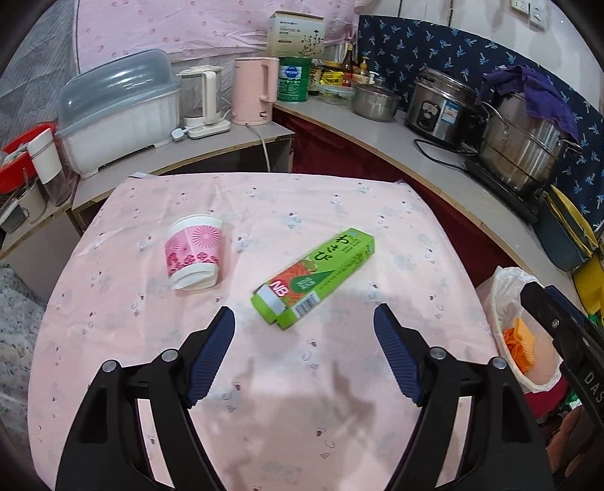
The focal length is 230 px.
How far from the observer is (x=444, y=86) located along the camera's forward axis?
0.528 m

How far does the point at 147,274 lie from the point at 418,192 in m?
0.562

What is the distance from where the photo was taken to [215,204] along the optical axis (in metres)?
0.368

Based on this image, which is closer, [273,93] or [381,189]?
[381,189]

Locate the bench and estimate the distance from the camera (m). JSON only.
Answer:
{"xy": [339, 434], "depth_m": 0.163}

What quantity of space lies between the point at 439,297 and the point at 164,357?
1.055 feet

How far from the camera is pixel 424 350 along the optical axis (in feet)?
0.245

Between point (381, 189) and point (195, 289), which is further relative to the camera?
point (381, 189)

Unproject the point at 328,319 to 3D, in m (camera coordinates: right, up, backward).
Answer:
(0.029, -0.083, -0.250)

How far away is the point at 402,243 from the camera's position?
0.343 m

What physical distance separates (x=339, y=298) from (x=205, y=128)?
0.640 metres

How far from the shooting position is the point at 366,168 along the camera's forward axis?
633 mm

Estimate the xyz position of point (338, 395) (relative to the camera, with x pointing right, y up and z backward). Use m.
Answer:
(0.035, -0.147, -0.192)

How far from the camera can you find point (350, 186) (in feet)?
1.428

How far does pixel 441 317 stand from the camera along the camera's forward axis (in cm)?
25.7

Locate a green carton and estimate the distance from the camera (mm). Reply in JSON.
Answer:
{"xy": [313, 279], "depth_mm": 257}

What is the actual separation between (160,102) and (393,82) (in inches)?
42.04

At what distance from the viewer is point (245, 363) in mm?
205

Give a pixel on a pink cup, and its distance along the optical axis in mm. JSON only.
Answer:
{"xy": [194, 250], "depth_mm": 244}

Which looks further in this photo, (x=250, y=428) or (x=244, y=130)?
(x=244, y=130)
